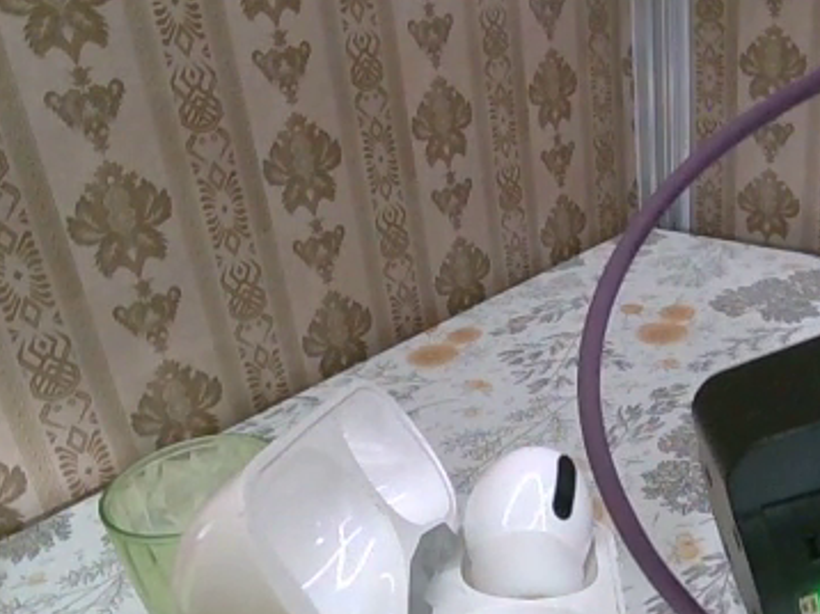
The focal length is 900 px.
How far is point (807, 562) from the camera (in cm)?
20.1
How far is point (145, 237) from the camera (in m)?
0.578
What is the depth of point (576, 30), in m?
0.831
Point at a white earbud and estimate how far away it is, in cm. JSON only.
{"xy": [530, 516], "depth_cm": 9.6}
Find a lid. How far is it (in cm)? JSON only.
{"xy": [292, 576], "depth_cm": 6.4}
